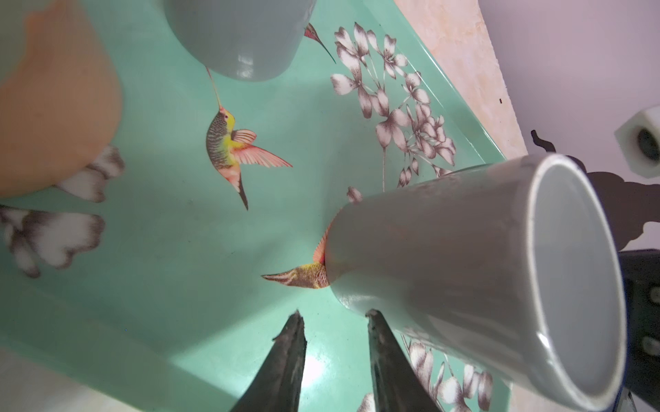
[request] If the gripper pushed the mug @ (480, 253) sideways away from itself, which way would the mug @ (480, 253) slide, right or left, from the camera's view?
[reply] right
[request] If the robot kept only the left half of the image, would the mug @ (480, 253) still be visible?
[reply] no
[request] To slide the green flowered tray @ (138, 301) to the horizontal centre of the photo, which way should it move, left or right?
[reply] right
